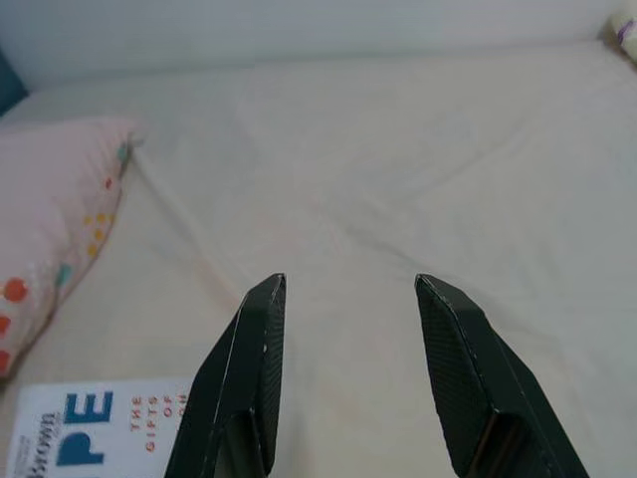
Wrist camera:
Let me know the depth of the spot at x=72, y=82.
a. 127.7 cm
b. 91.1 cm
b
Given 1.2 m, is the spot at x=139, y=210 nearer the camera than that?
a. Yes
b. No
a
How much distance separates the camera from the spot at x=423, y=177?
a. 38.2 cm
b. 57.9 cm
b
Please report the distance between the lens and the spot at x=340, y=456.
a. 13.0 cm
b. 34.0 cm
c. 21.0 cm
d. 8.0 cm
b
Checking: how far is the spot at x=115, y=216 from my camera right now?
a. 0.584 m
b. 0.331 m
a
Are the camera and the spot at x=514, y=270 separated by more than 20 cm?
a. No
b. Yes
b
